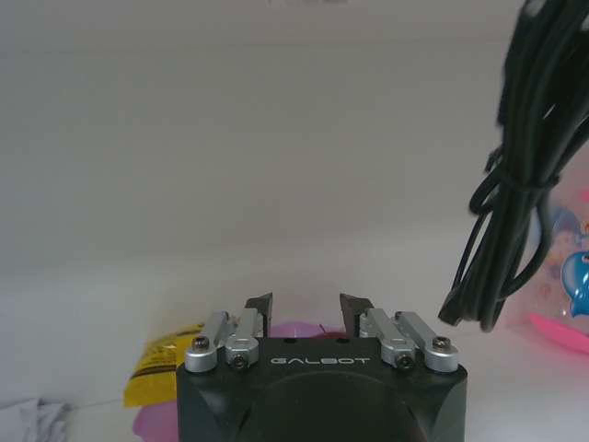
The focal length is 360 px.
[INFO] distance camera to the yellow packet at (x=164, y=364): 274 mm
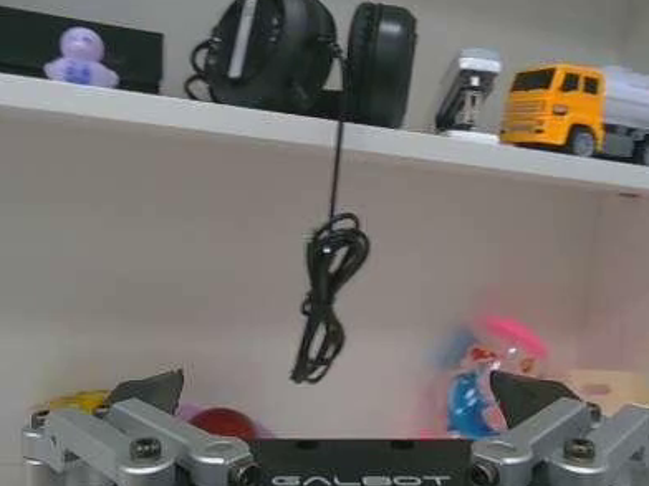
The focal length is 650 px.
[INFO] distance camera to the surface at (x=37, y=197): 599 mm
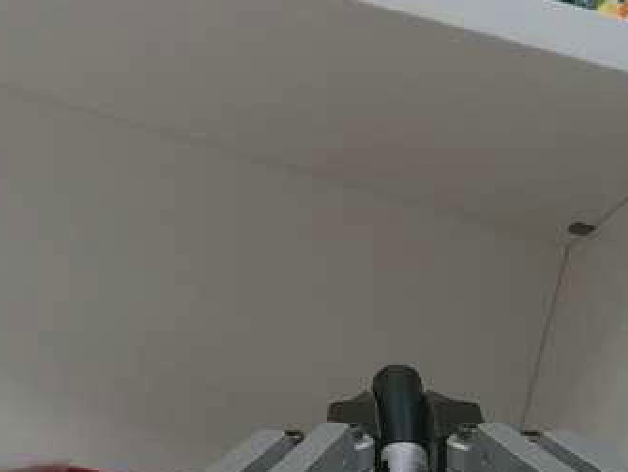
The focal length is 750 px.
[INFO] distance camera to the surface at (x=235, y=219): 474 mm
